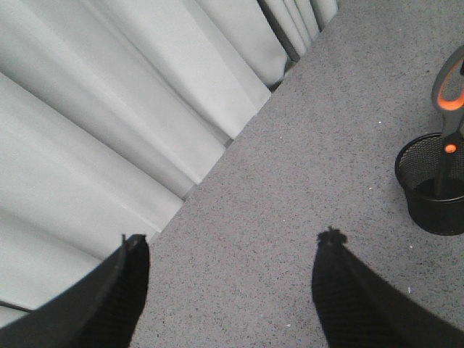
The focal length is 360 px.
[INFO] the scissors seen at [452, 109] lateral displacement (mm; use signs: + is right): 210
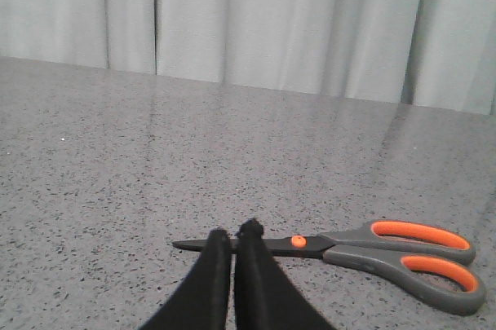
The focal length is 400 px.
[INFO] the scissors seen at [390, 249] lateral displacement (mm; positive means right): 106
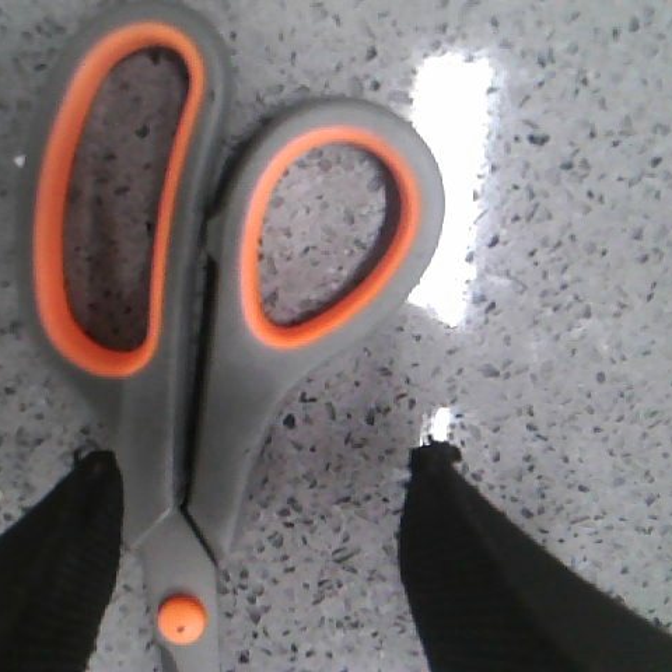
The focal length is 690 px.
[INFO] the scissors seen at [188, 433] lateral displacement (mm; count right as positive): -15
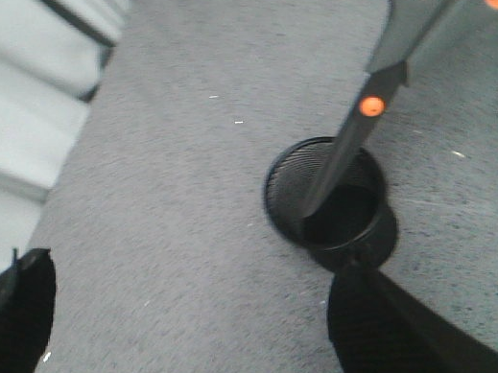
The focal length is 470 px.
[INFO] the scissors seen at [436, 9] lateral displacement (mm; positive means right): 102
